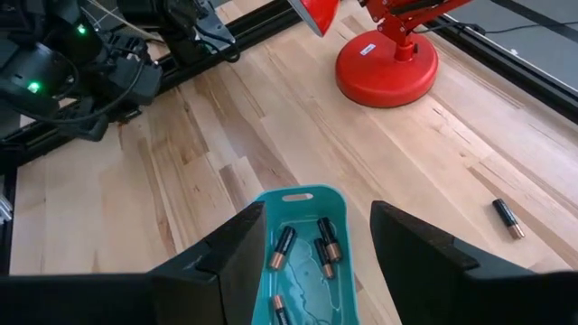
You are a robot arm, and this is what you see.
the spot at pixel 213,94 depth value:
50.6cm
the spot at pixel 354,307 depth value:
26.5cm
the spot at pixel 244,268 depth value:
7.4cm
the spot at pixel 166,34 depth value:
47.0cm
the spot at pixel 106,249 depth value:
38.9cm
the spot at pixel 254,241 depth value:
8.2cm
